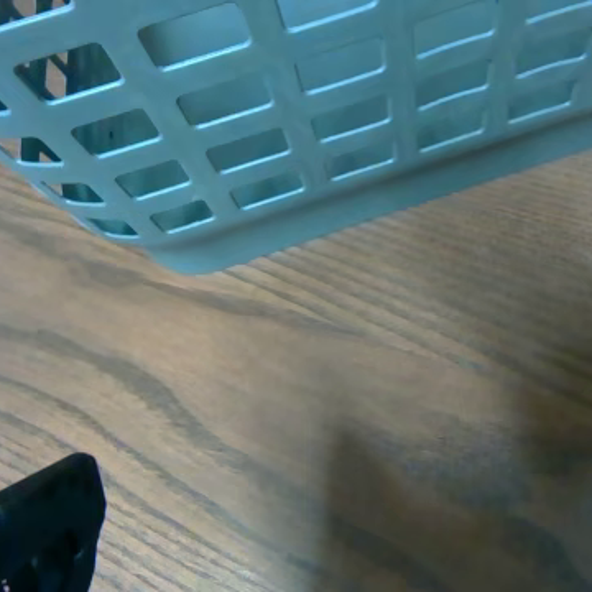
From the wrist camera, does the basket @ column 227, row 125 show up left or right of the gripper? Use a full sentence.
Answer:
Measured against the claw, the basket lies left.
Along the gripper's pointing direction, would the basket lie beyond a 70 mm advance?
Answer:
yes
Gripper vs the basket in the camera picture: move up or move down to point straight at it? Use a full sentence.
Answer:
To point right at the basket, the image-frame shift for the gripper is up.
